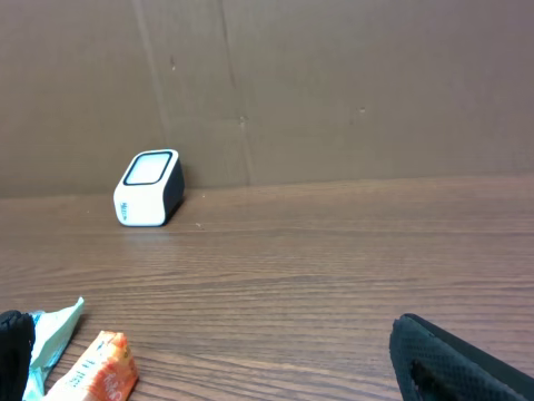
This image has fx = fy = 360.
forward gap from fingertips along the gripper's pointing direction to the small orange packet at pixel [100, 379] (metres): 0.115
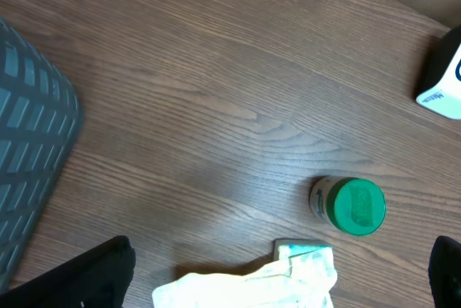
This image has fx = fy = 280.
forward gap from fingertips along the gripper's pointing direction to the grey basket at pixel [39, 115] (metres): 0.149
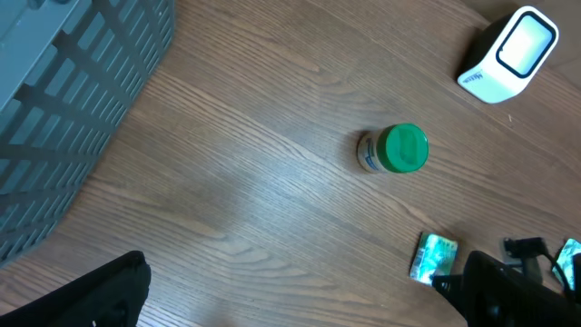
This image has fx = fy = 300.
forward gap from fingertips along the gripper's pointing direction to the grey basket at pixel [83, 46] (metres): 0.134
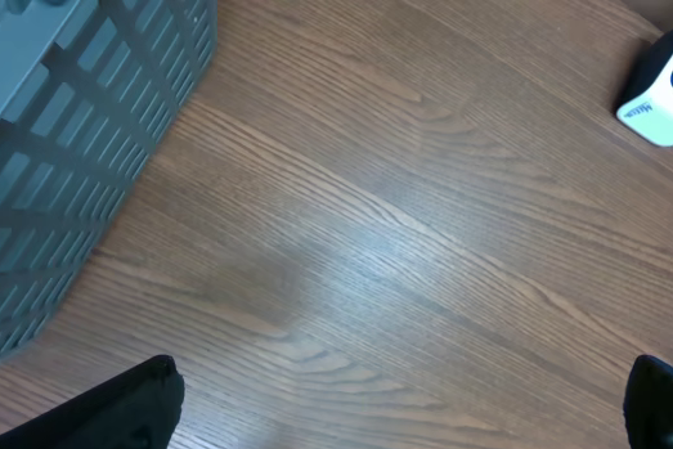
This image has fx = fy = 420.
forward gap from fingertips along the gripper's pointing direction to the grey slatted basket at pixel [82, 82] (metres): 0.134
